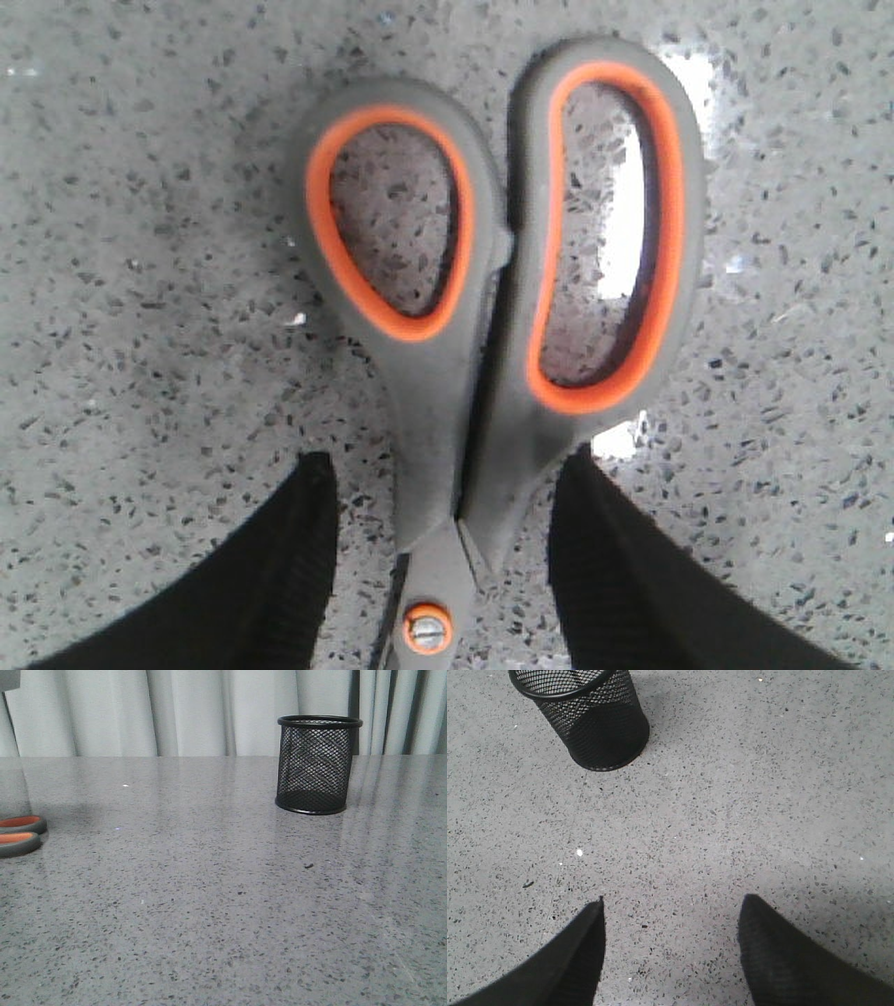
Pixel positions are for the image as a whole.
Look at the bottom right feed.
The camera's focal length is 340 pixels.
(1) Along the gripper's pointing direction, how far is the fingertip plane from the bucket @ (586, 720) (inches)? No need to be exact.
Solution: 7 in
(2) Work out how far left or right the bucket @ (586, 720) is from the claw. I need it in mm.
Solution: 64 mm to the left
